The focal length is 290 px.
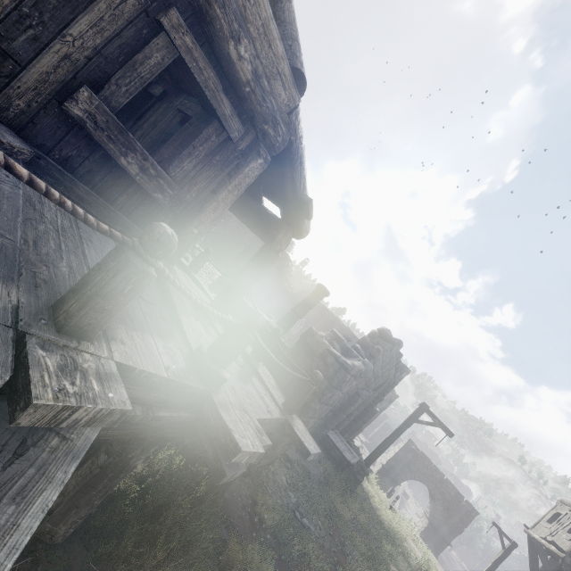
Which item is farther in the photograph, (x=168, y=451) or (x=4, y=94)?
(x=168, y=451)

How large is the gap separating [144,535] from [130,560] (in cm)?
33

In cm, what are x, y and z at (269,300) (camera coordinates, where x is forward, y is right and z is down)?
(3066, -168, 158)

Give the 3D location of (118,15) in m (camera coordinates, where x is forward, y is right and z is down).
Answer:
(2.54, -1.49, -2.40)

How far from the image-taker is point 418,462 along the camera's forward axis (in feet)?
91.4

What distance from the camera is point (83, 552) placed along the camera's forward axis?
106 inches

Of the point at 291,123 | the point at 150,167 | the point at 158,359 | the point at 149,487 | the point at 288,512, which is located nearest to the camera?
the point at 158,359

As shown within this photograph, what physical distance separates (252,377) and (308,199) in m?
3.22

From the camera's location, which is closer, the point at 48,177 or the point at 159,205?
the point at 48,177

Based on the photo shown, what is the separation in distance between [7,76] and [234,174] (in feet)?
7.56

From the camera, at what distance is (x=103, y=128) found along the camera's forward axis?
2809 mm

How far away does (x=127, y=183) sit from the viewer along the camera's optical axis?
3352mm

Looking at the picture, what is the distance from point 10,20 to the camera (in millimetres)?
2186

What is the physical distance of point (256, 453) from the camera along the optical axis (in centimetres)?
250

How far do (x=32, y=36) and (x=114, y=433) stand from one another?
3.16 metres

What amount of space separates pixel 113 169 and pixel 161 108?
3.01 m

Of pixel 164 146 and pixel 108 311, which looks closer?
pixel 108 311

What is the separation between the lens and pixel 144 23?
2670 mm

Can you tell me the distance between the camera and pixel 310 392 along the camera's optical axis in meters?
4.57

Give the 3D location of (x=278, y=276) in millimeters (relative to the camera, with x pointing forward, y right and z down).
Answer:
(31609, -741, -1037)

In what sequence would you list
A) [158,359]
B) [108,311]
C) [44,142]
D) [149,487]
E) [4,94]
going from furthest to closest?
[149,487] > [44,142] > [4,94] > [158,359] > [108,311]

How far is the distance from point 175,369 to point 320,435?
32.5ft

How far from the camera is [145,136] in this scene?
5.17 m
